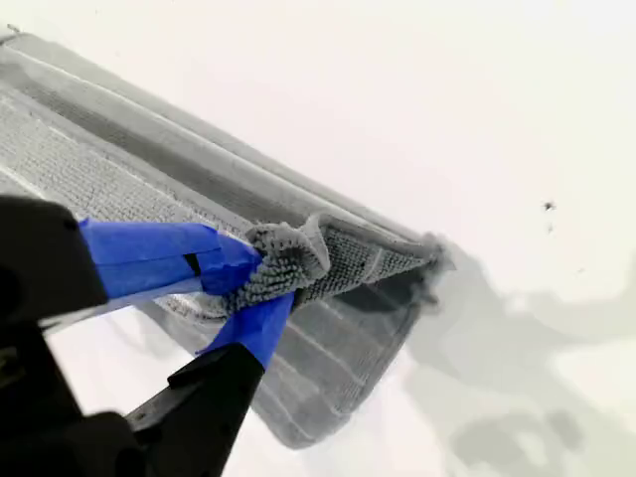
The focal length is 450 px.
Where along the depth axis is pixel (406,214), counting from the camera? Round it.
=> Roughly 20 cm.
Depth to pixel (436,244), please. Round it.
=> 20 cm.
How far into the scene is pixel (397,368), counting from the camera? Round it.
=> Pixel (397,368) sits about 23 cm away.
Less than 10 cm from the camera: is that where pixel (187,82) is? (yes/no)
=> No
